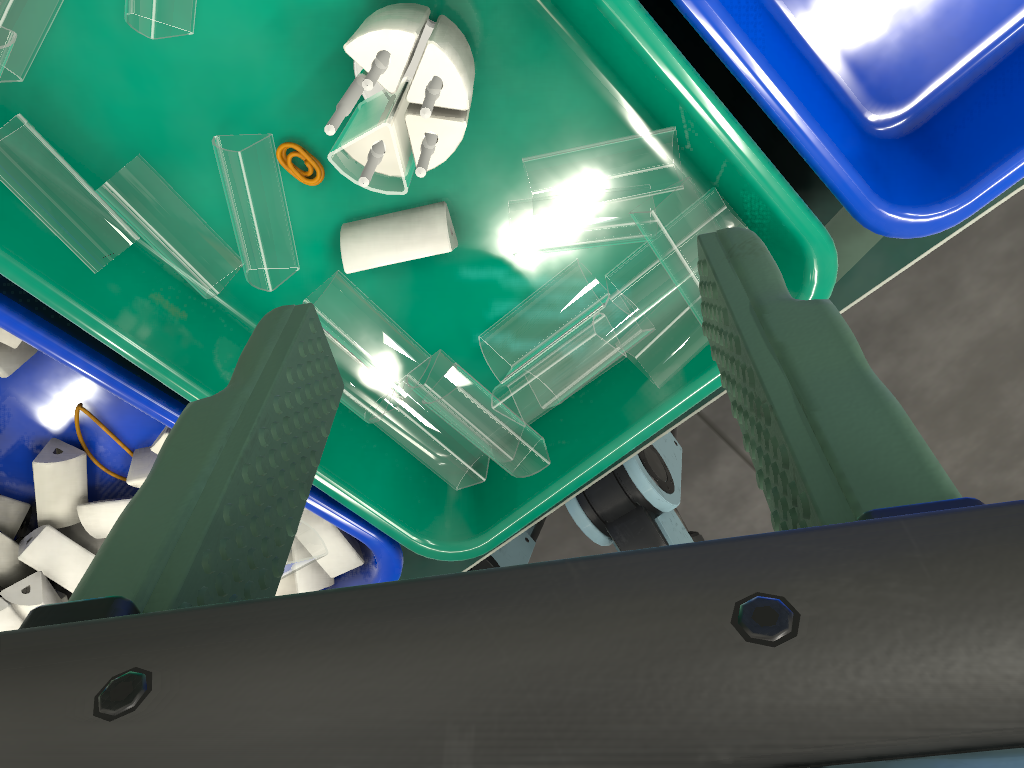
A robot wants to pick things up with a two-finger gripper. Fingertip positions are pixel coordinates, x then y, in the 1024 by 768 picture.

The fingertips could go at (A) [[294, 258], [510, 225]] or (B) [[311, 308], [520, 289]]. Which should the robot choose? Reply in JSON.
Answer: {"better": "A", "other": "misses"}

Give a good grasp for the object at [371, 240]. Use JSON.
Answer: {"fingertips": [[309, 249], [488, 210]]}

